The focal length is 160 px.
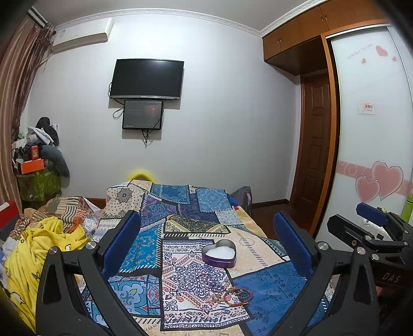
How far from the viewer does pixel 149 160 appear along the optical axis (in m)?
1.556

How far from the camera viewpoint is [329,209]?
98.7cm

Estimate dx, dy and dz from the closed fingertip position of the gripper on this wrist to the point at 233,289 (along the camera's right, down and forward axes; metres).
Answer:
(0.061, 0.245, 0.149)

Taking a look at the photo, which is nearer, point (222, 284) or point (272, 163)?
point (222, 284)

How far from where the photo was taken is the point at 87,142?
4.278 feet

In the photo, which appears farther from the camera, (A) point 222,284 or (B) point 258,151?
(B) point 258,151

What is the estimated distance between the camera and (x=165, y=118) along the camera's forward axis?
151.5 centimetres

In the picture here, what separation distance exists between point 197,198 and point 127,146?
0.976 metres

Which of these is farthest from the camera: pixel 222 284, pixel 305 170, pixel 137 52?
pixel 305 170

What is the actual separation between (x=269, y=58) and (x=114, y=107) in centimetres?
193.6

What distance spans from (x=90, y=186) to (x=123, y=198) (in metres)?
1.087

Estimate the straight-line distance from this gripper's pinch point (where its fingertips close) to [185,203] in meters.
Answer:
0.838

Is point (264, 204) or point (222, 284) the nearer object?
point (222, 284)

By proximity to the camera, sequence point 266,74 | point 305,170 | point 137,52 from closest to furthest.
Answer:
point 137,52 < point 266,74 < point 305,170

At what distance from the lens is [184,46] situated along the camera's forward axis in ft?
4.555

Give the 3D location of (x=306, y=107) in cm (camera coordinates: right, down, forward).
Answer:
(143.0, -84.7, 183.0)

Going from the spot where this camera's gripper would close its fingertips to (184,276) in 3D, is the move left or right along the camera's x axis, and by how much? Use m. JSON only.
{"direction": "left", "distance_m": 0.057}

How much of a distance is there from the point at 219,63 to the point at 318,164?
1.752 meters

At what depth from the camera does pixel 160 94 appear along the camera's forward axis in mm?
1384

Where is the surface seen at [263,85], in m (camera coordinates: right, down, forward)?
(0.738, -1.045, 1.768)

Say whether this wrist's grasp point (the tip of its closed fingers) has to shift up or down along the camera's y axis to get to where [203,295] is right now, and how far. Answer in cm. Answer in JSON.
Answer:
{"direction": "down", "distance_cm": 24.9}

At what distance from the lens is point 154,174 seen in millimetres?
1600

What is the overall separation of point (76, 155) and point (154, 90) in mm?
1094

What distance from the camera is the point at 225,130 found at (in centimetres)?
173.6

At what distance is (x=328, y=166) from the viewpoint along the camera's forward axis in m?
0.993

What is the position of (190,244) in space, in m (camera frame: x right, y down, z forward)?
(-0.050, 0.248, 0.464)

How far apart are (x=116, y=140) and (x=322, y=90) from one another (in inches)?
101.25
